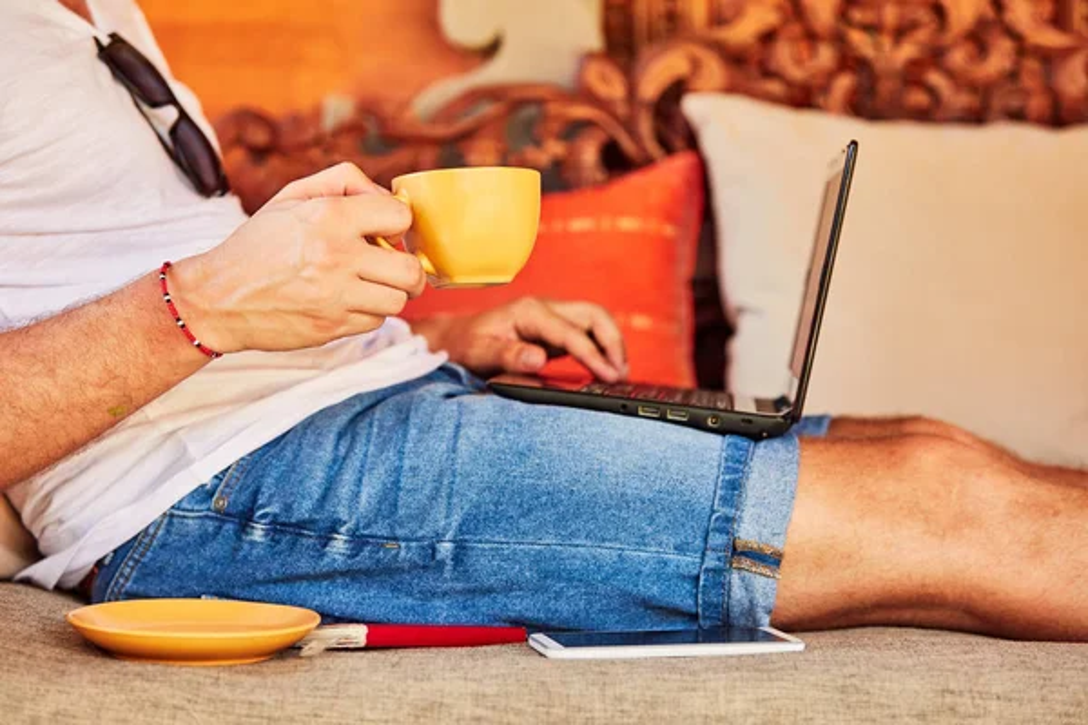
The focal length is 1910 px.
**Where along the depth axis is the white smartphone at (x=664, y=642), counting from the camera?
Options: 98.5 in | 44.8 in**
44.8 in

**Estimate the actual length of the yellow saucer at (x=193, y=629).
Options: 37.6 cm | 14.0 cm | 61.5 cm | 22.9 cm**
14.0 cm

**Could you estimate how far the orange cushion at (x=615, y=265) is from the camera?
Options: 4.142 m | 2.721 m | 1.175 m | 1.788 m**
1.788 m

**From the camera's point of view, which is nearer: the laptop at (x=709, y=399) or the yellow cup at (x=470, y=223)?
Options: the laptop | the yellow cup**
the yellow cup

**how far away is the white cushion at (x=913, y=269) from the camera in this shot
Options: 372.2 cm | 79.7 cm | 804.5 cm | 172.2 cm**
172.2 cm

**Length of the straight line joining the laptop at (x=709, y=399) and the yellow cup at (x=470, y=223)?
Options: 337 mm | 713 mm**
337 mm

